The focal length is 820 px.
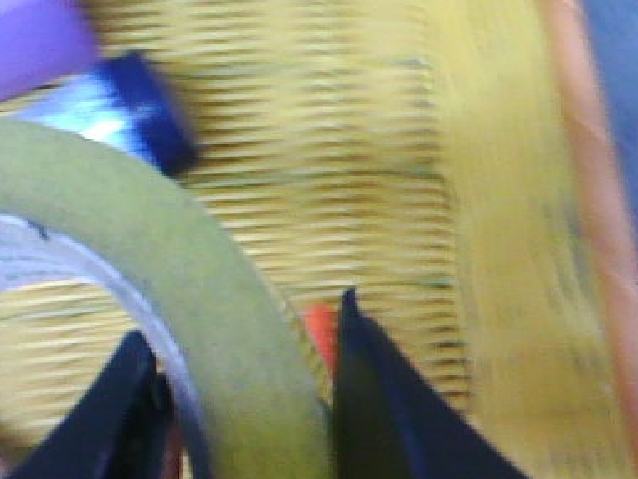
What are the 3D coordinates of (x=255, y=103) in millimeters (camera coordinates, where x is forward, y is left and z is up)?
(311, 24, 52)

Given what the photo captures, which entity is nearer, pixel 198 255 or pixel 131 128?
pixel 198 255

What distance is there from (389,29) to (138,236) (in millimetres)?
219

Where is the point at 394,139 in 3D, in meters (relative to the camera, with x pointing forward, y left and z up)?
(0.308, -0.028, 0.037)

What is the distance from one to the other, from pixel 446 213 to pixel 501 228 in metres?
0.030

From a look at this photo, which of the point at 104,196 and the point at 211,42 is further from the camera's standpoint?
the point at 211,42

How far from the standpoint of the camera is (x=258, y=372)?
11.4 cm

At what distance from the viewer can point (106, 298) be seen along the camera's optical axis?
300 mm

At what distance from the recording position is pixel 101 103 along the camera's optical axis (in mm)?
259

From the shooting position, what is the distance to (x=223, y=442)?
11.1 cm

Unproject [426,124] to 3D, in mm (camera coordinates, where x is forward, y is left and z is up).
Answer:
(309, -40, 43)

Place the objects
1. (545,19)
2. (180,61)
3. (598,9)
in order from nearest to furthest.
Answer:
(545,19) → (180,61) → (598,9)

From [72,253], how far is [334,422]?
44 mm

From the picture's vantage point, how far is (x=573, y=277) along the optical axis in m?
0.249

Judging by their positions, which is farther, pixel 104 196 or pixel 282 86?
pixel 282 86

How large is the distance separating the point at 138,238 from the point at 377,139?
0.659ft

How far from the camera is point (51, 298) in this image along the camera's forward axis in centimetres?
29.9

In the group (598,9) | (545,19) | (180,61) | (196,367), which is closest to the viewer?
(196,367)

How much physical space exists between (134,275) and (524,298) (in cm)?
17.9

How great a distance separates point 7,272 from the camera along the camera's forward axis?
152mm

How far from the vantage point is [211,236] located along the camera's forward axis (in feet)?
0.388

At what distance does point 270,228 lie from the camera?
303 millimetres

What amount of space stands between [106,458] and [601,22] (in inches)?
11.81
